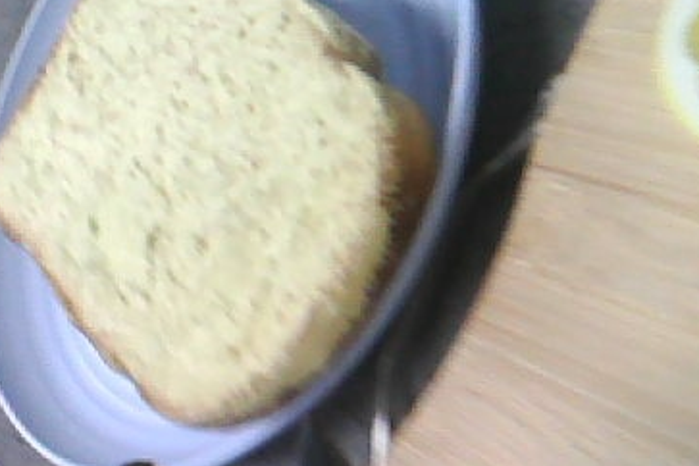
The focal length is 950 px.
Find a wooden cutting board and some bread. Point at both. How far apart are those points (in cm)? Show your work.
Wooden cutting board: at (615, 457), depth ≈ 19.1 cm
Bread: at (208, 168), depth ≈ 24.3 cm
Gap in the image plane ≈ 10.3 cm
Depth gap = 24.3 - 19.1 = 5.2 cm
Total distance = √(gap in the image plane² + depth gap²) = √(10.3² + 5.2²) = 11.5 cm
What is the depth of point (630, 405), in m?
0.191
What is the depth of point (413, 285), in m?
0.229
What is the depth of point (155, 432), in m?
0.315
